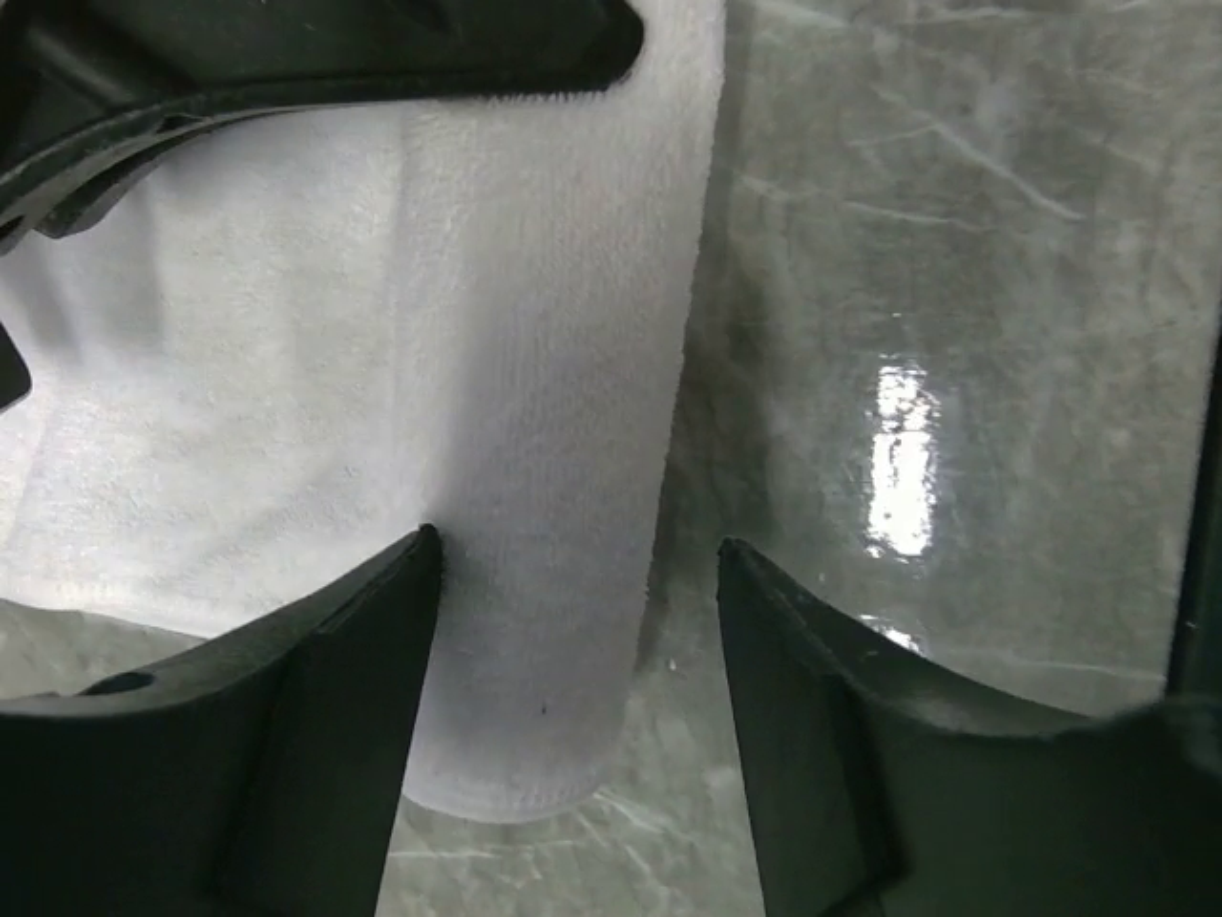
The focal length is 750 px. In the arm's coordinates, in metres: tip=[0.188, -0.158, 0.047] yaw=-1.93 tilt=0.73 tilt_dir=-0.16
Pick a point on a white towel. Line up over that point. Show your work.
White towel: pixel (354, 325)
Spot straight below the gripper: (585, 544)
Error right in the picture ≈ -0.068 m
Error up in the picture ≈ 0.044 m
Picture right, in the arm's axes = (cos(yaw), sin(yaw)) = (cos(-1.93), sin(-1.93)) = (-0.352, -0.936)
Picture up, in the arm's axes = (-sin(yaw), cos(yaw)) = (0.936, -0.352)
Move = error right × picture right + error up × picture up = -0.068 × (-0.352, -0.936) + 0.044 × (0.936, -0.352) = (0.065, 0.048) m
Target = tip + move = (0.188, -0.158) + (0.065, 0.048) = (0.253, -0.110) m
Length of the move = √(0.065² + 0.048²) = 0.081 m
Lined up before moving (within 0.02 m)? 0.081 ≥ 0.02, so no
